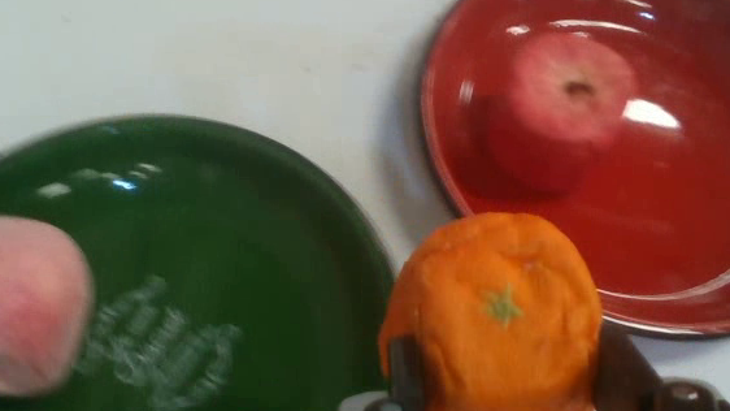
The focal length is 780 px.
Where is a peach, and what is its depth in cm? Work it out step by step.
Location: (11, 306)
Endpoints: (20, 219), (20, 396)
Size in the image = 396 - 219 = 177 px
Real size ~ 7.1 cm
Distance from the camera = focal length * real size / size in the image = 780 * 7.1 / 177 = 31.3 cm
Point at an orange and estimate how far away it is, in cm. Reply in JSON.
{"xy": [499, 325], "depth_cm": 17.4}
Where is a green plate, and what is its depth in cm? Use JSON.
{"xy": [257, 254], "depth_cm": 37.6}
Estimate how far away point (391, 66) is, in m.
0.443
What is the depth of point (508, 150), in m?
0.386
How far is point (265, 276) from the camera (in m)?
0.371
